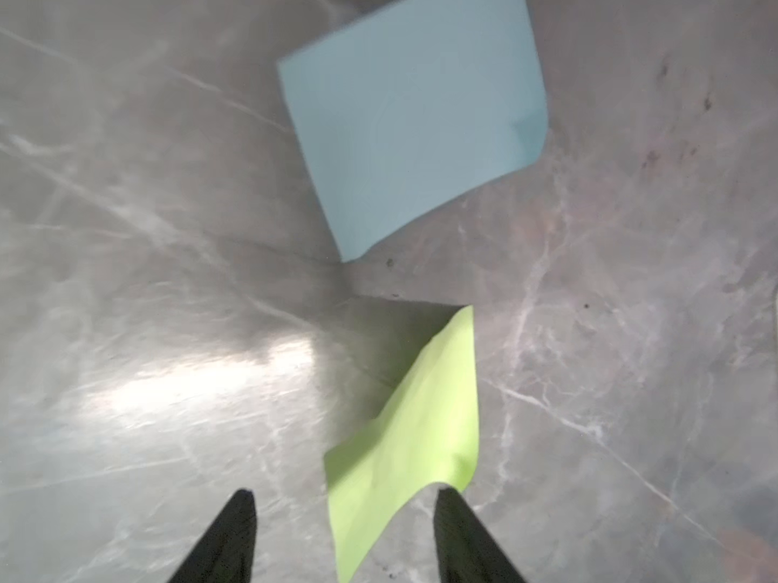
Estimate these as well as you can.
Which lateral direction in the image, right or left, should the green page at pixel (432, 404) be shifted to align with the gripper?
Left

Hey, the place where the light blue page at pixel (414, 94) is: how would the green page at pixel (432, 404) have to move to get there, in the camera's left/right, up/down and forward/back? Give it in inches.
Left 1 inch, up 4 inches and back 1 inch

